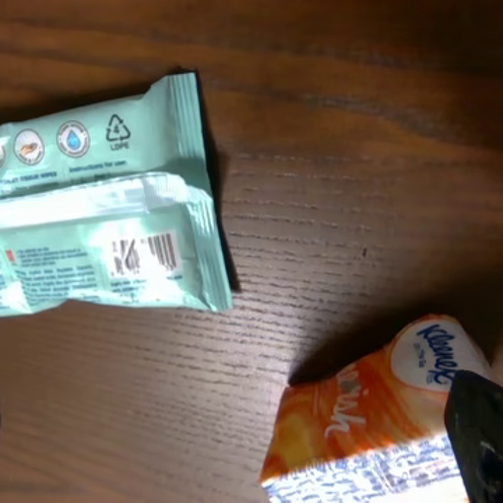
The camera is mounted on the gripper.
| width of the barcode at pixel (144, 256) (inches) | 0.5 |
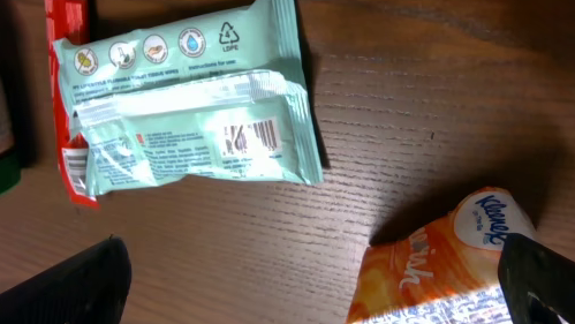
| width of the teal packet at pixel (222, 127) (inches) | 1.7 |
